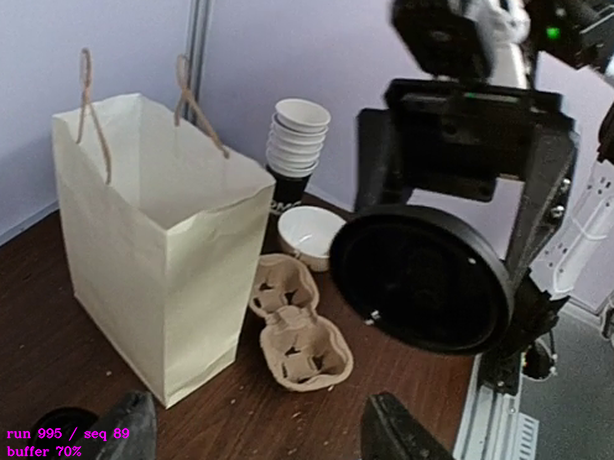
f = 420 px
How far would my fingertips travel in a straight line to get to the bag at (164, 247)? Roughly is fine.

0.20 m

